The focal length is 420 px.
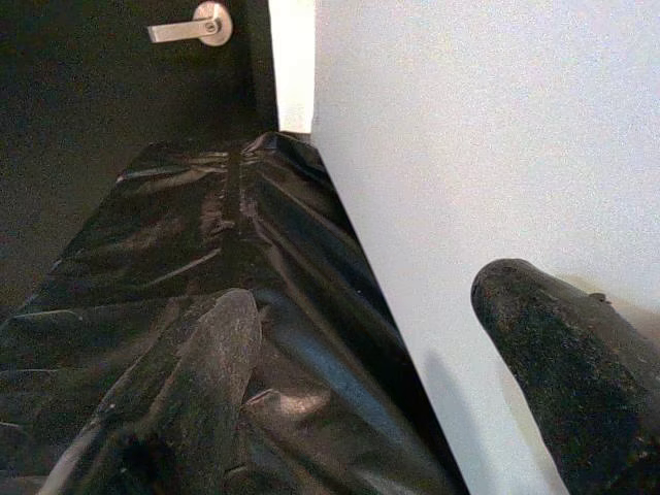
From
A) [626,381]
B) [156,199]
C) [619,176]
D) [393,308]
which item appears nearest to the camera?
[626,381]

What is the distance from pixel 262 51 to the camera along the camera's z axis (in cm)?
62.1

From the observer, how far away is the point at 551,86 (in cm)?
12.9

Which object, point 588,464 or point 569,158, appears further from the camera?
point 569,158

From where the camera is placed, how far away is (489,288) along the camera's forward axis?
98 millimetres

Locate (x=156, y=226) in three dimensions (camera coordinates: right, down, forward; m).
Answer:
(-0.168, -0.020, 0.394)

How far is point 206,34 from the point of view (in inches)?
26.42

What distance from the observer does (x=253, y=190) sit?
17.73 inches

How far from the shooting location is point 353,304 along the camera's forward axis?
299mm

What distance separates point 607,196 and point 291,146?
0.463 m

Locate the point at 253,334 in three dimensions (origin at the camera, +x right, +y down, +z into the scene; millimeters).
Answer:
(-19, 21, 101)

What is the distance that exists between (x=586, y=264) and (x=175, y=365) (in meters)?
0.103

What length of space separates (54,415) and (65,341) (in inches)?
2.27

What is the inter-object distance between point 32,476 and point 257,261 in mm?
192

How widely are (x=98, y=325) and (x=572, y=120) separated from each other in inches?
11.68

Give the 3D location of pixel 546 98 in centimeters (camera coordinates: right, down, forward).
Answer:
(6.7, -4.7, 13.2)

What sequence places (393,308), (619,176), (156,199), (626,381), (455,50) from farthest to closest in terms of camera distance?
(156,199) → (393,308) → (455,50) → (619,176) → (626,381)

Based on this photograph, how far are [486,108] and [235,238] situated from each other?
0.852ft

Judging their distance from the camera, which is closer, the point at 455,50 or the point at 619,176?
the point at 619,176

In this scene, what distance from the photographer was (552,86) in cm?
12.8

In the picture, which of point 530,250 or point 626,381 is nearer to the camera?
point 626,381

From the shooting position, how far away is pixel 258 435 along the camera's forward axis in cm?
21.7

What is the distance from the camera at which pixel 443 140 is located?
0.198 metres
